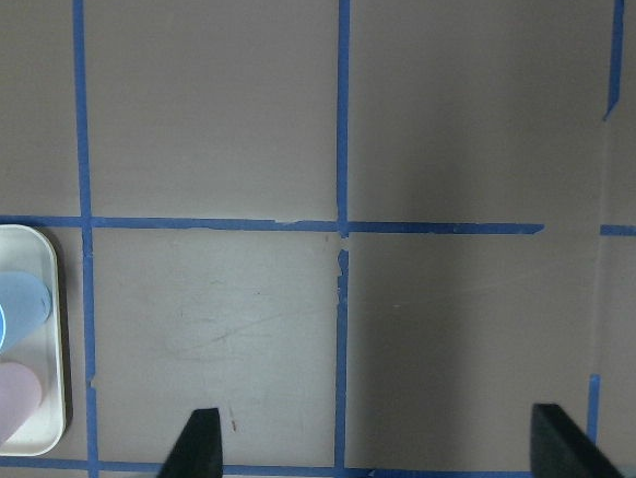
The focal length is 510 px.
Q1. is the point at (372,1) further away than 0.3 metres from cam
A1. Yes.

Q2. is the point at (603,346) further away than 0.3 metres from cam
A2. Yes.

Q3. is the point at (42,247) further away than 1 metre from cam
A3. No.

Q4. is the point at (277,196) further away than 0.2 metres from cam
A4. Yes.

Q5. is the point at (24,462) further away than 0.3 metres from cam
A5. Yes.

